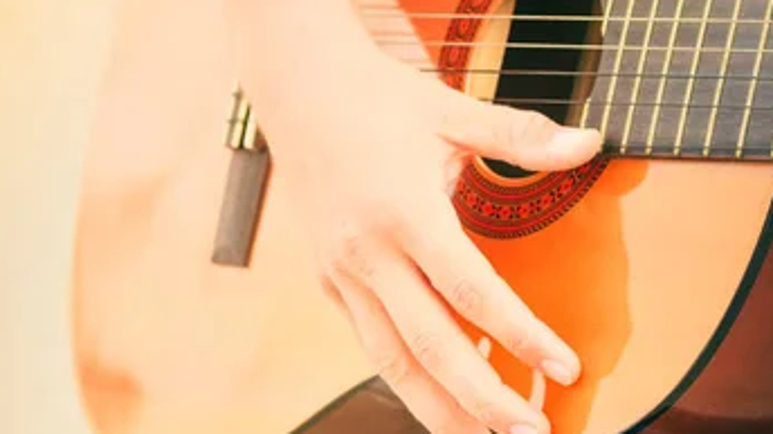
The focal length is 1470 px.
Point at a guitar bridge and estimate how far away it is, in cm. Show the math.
Location: (241, 185)
Endpoints: (234, 264), (241, 88)
Apparent span = √((241 - 234)² + (264 - 88)²) = 176 px
Physical span ≈ 7.7 cm
Distance = focal length × physical span / apparent span = 1470 × 7.7 / 176 = 64.3 cm
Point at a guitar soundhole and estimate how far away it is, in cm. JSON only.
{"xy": [551, 48], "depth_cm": 54.0}
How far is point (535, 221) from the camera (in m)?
0.52
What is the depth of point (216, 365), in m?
0.64
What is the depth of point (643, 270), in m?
0.49
